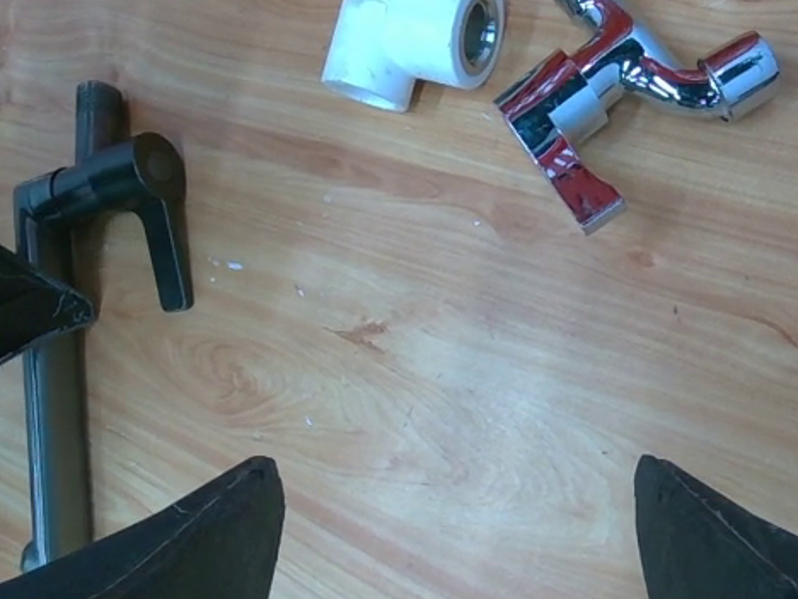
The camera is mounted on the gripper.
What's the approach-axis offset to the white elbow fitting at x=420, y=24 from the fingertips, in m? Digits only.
0.171
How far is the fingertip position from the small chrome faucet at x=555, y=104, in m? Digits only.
0.146
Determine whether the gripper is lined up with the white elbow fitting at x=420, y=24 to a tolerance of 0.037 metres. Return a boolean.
True
